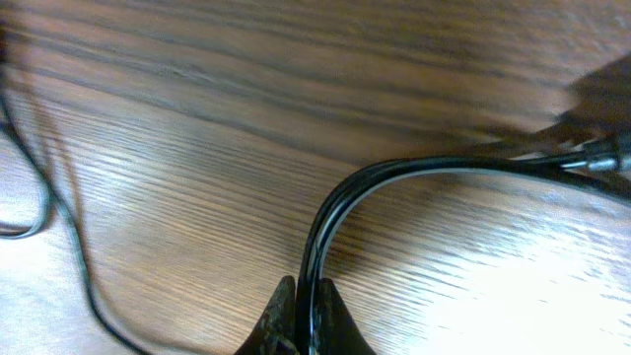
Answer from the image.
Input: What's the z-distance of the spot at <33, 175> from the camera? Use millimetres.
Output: Approx. 133 millimetres
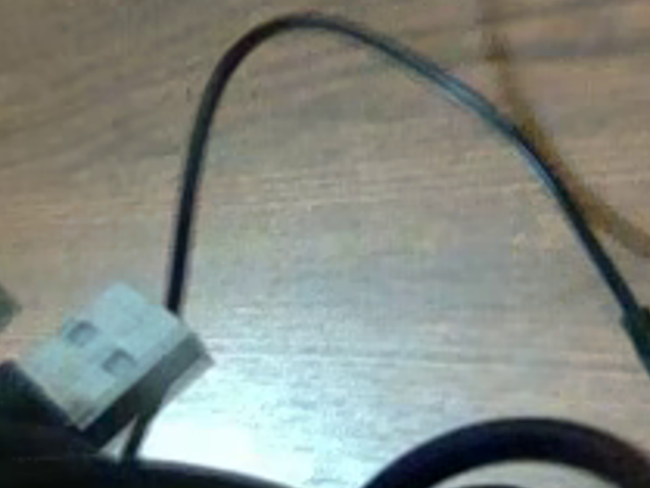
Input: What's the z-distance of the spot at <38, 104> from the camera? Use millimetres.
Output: Approx. 318 millimetres
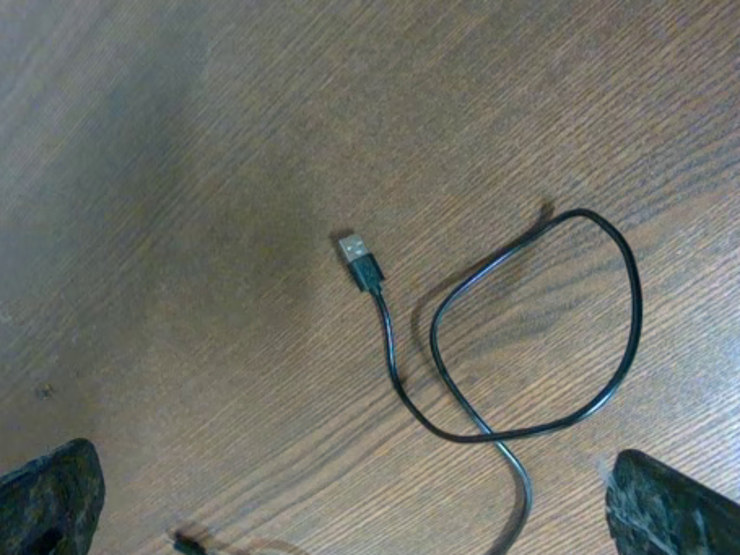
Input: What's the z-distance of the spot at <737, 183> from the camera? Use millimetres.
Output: Approx. 226 millimetres
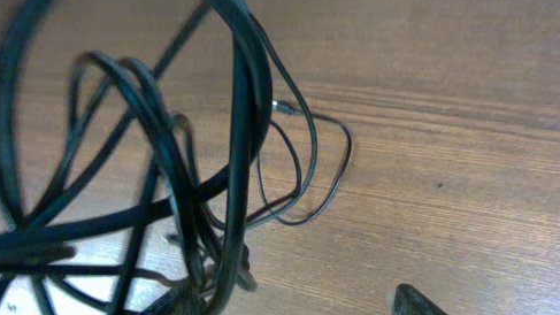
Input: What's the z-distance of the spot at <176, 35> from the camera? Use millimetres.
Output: Approx. 470 millimetres
